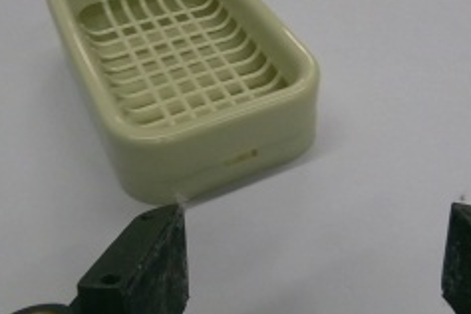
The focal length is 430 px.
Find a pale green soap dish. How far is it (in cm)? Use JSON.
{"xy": [195, 70], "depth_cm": 19.4}
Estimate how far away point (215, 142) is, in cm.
15.6
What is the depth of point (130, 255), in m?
0.08
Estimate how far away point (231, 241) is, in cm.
16.0
